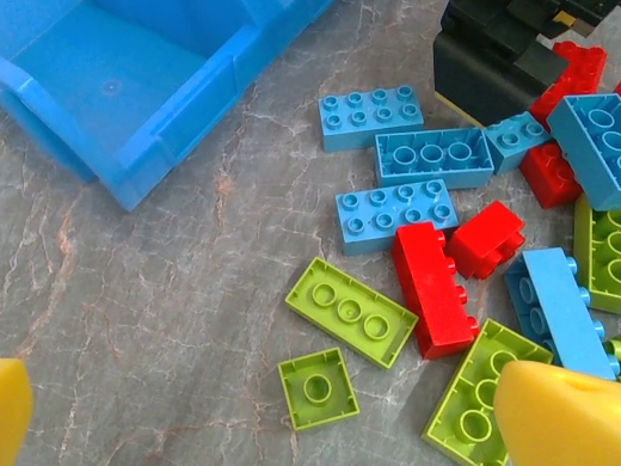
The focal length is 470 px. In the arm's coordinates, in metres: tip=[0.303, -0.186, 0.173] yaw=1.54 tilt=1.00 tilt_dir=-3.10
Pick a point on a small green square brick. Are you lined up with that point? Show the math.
Small green square brick: at (317, 388)
Going straight down, the gripper lands at: (304, 448)
Offset right in the image ≈ 0.008 m
Offset up in the image ≈ 0.026 m
Image right, in the arm's axes = (cos(yaw), sin(yaw)) = (cos(1.54), sin(1.54)) = (0.031, 1.000)
Image up, in the arm's axes = (-sin(yaw), cos(yaw)) = (-1.000, 0.031)
Move = offset right × image right + offset up × image up = 0.008 × (0.031, 1.000) + 0.026 × (-1.000, 0.031) = (-0.026, 0.009) m
Goal = tip + move = (0.303, -0.186) + (-0.026, 0.009) = (0.277, -0.177) m
Distance to move = √((-0.026)² + 0.009²) = 0.028 m
Lined up (within 0.02 m)? 0.028 ≥ 0.02, so no
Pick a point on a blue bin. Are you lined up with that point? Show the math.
Blue bin: at (118, 40)
Going straight down, the gripper lands at: (304, 448)
Offset right in the image ≈ -0.141 m
Offset up in the image ≈ 0.315 m
Image right, in the arm's axes = (cos(yaw), sin(yaw)) = (cos(1.54), sin(1.54)) = (0.031, 1.000)
Image up, in the arm's axes = (-sin(yaw), cos(yaw)) = (-1.000, 0.031)
Move = offset right × image right + offset up × image up = -0.141 × (0.031, 1.000) + 0.315 × (-1.000, 0.031) = (-0.319, -0.131) m
Goal = tip + move = (0.303, -0.186) + (-0.319, -0.131) = (-0.016, -0.317) m
Distance to move = √((-0.319)² + (-0.131)²) = 0.345 m
Lined up (within 0.02 m)? 0.345 ≥ 0.02, so no
